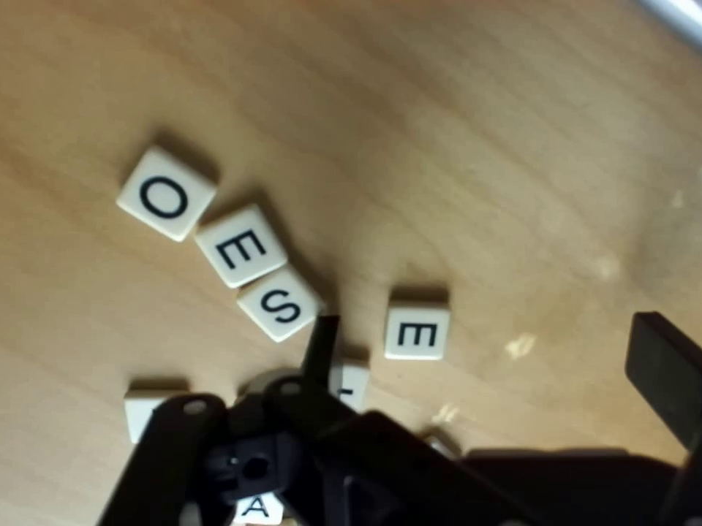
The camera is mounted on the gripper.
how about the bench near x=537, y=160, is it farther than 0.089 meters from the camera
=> yes
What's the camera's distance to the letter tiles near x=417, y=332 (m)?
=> about 0.16 meters
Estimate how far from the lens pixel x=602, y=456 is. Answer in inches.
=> about 4 inches
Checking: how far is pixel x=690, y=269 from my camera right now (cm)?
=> about 16 centimeters
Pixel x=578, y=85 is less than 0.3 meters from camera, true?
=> yes
